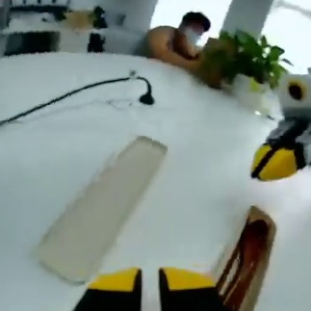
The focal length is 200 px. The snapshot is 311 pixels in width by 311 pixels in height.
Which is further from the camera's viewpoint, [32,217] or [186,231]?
[186,231]

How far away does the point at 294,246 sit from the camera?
24.1cm

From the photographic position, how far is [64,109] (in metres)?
0.338

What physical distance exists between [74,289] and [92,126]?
248 millimetres

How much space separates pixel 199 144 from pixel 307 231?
27.7 cm

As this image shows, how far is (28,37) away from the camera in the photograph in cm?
224.2

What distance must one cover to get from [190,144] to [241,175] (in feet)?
0.363

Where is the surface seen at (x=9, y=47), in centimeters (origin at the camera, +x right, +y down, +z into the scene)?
(-222.5, -177.5, 218.7)

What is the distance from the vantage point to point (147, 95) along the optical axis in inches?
17.67

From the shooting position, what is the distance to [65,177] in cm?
21.4

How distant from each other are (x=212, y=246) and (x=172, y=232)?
0.050 metres

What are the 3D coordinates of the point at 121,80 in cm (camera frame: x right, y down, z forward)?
(-6.6, -15.1, 38.2)

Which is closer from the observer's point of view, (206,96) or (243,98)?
(206,96)

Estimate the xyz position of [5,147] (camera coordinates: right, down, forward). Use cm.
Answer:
(-20.1, -1.7, 21.7)

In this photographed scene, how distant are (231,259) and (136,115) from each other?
0.309 meters

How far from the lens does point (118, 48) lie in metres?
1.610

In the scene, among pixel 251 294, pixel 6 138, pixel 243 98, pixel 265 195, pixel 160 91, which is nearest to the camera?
pixel 251 294

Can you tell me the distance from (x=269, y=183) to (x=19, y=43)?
11.598 ft

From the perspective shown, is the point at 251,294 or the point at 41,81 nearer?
the point at 251,294

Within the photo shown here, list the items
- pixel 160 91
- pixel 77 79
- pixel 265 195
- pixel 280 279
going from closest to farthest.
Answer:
pixel 280 279 → pixel 265 195 → pixel 77 79 → pixel 160 91

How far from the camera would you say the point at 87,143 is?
279 millimetres

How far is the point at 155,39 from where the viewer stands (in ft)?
3.780

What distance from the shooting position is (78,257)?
147mm
